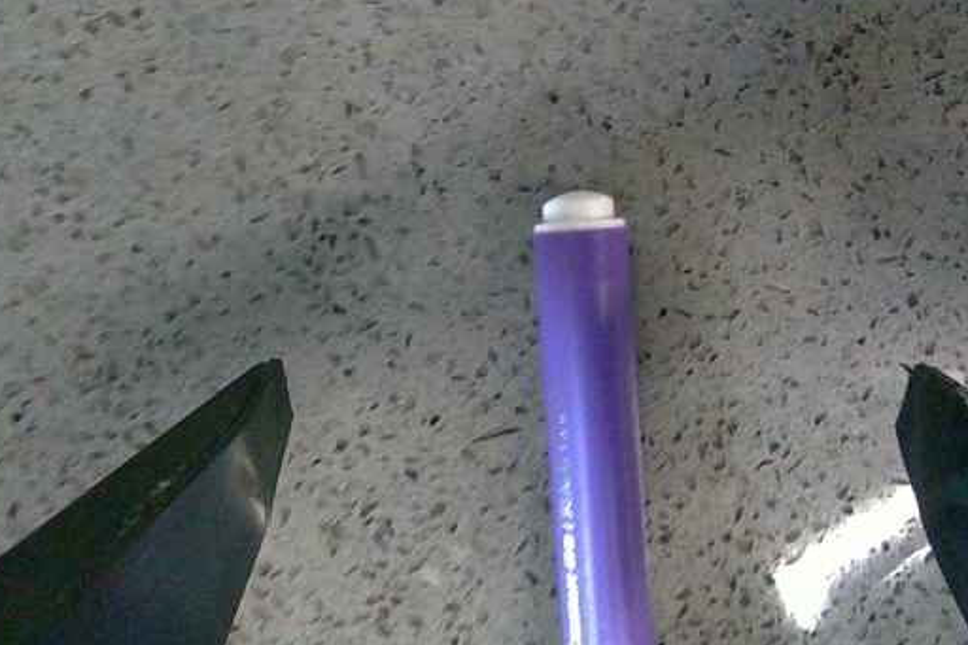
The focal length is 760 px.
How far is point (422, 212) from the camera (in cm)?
13.3
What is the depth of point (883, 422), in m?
0.14
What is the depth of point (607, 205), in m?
0.13
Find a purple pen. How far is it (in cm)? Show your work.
Position in the image: (583, 244)
Edges: (548, 439), (638, 433)
Apparent span = √((638 - 548)² + (439 - 433)²) = 90 px
Physical span ≈ 1.5 cm
Distance = focal length · physical span / apparent span = 760 · 1.5 / 90 = 12.7 cm
